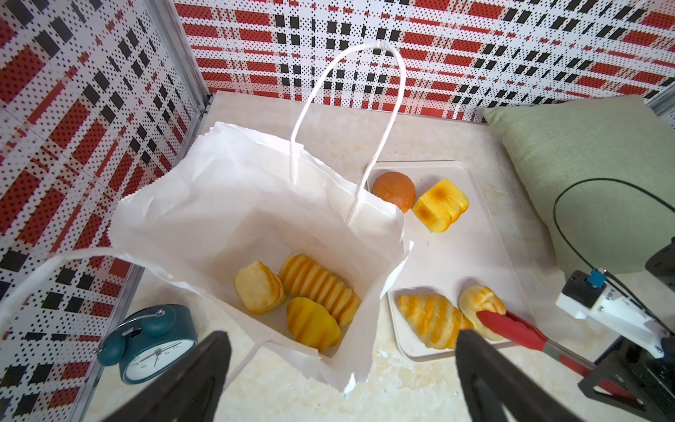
[request] What's the horizontal offset of the white paper bag at x=255, y=204 from the tool tip in this view?
[reply] Left: 12.2 cm
[request] Looking at this frame, how far are the fingertips from the ridged loaf at x=317, y=283?
[reply] About 30.3 cm
[request] Which way should you move, and how far in each direction, so you point directly at the teal alarm clock at x=152, y=343?
[reply] Left: 23.4 cm, down: 18.4 cm
[request] What is the remaining forward travel for the fingers to reach the teal alarm clock at x=152, y=343?
[reply] About 12.9 cm
